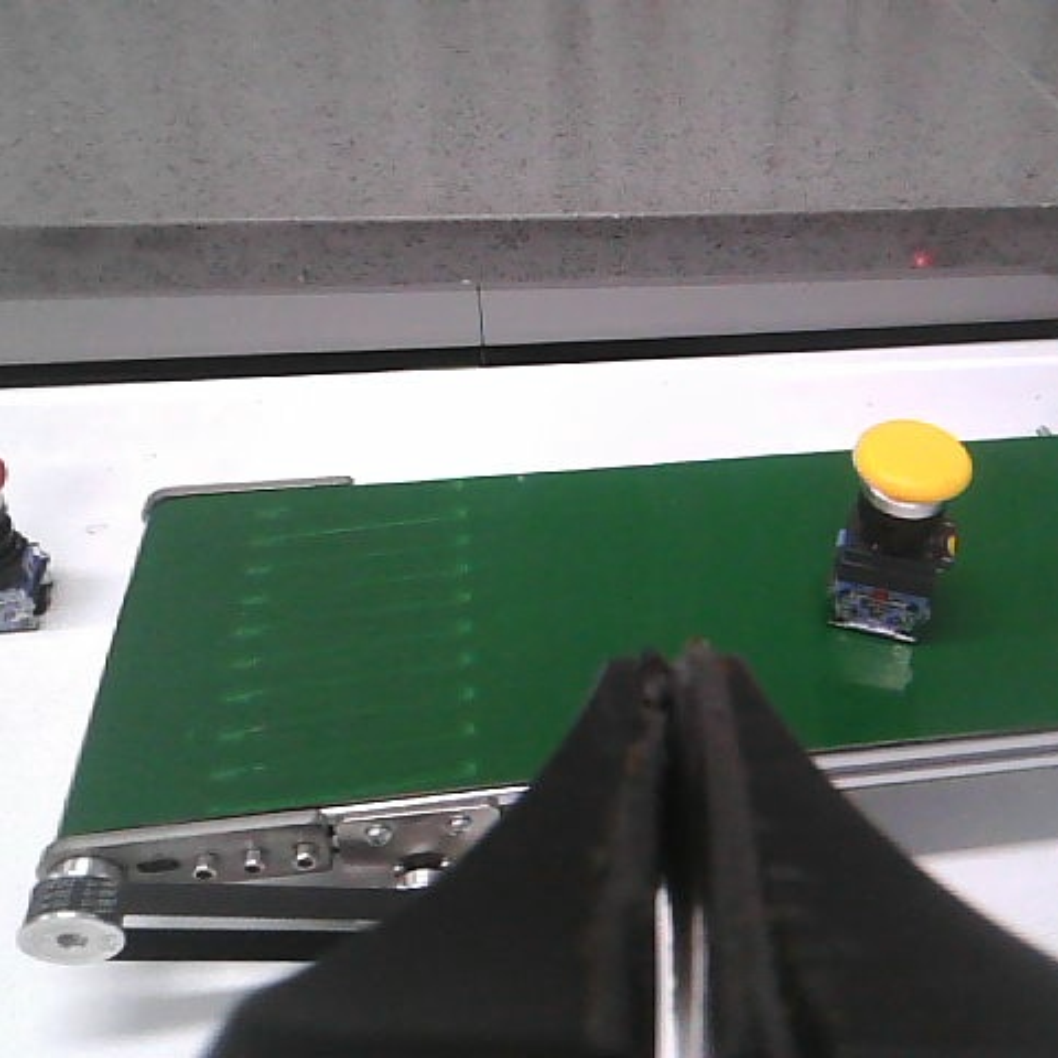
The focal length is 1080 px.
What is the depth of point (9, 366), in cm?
58.7
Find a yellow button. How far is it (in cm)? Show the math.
Position in the image: (911, 461)
Opposite edges: (854, 461), (970, 461)
Apparent size = 970 - 854 = 116 px
Physical size: about 3.8 cm
Distance = focal length * physical size / apparent size = 1080 * 3.8 / 116 = 35.4 cm
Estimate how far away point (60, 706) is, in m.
0.43
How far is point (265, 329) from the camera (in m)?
0.59
